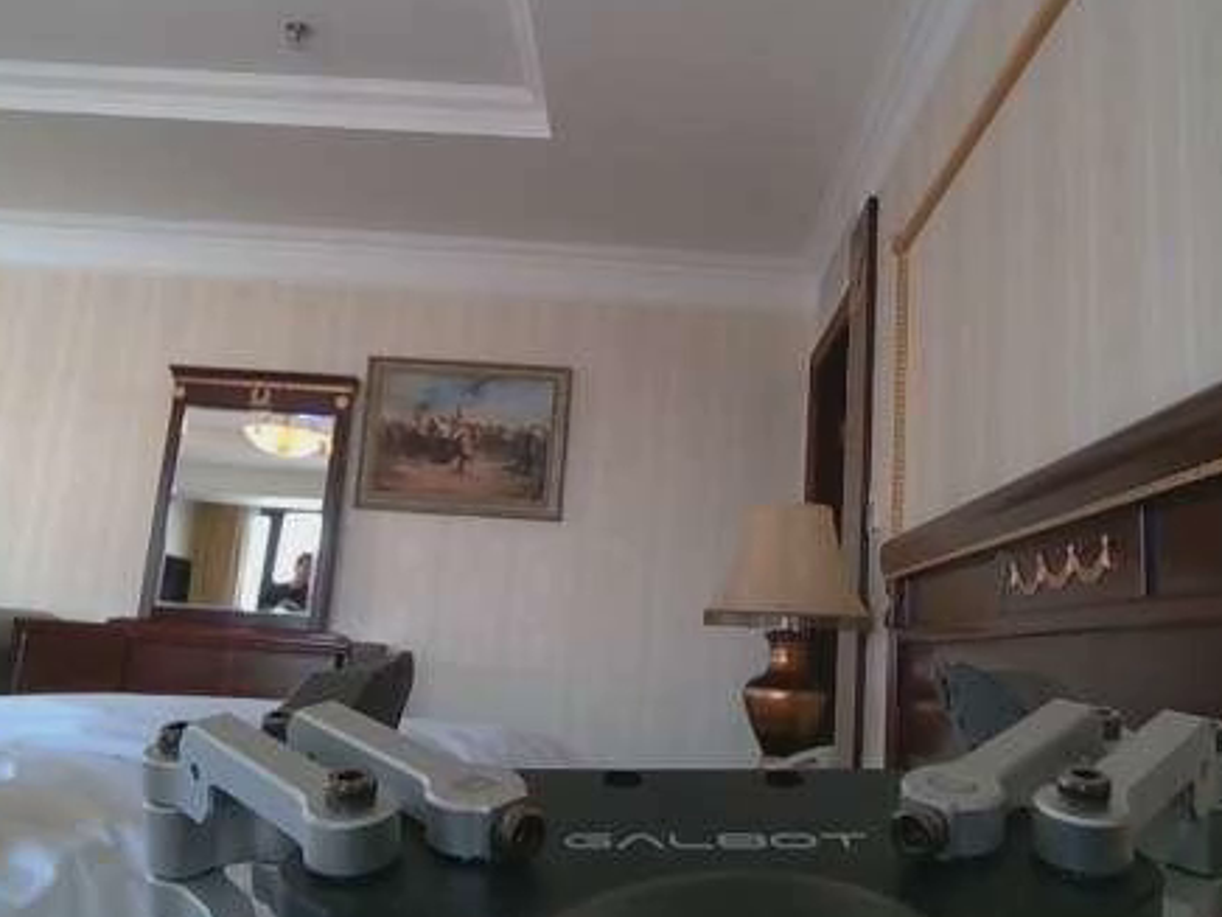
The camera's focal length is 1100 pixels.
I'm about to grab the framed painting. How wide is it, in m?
0.77 meters
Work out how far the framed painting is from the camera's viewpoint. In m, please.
4.24 meters
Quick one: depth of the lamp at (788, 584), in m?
2.73 meters
